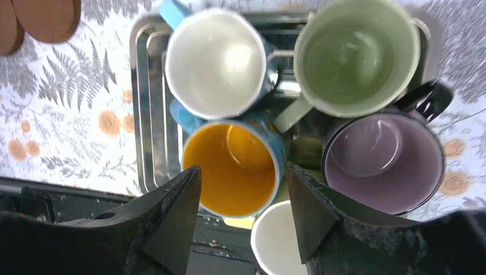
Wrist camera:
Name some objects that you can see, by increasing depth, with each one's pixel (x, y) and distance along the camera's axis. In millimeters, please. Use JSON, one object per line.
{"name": "white and blue mug", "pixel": [218, 65], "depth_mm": 200}
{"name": "green mug", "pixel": [352, 58], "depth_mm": 255}
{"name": "purple mug", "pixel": [388, 161], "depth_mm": 268}
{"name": "white and blue mug", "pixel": [242, 160], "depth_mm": 296}
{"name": "brown wooden coaster", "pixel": [49, 21], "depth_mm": 343}
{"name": "metal tray", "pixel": [160, 140], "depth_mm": 348}

